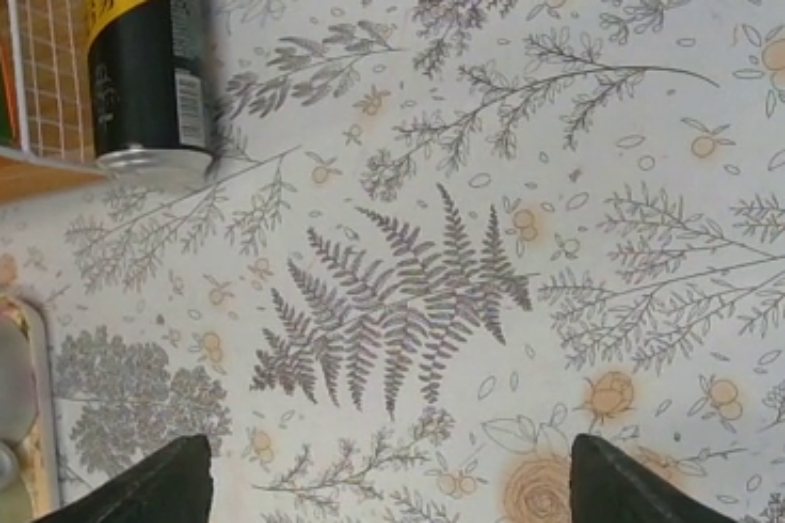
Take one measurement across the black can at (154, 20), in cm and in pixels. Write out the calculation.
Actual span ≈ 5.4 cm
Endpoints: (86, 26), (201, 17)
Span in pixels = √((201 - 86)² + (26 - 17)²) = 115 px
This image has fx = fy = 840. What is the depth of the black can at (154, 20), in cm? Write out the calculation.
Depth = focal length × actual span / span in pixels = 840 × 5.4 / 115 = 39.4 cm
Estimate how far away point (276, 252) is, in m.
0.424
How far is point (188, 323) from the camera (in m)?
0.452
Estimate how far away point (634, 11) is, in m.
0.337
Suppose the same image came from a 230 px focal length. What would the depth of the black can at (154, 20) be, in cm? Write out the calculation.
Depth = focal length × actual span / span in pixels = 230 × 5.4 / 115 = 10.8 cm
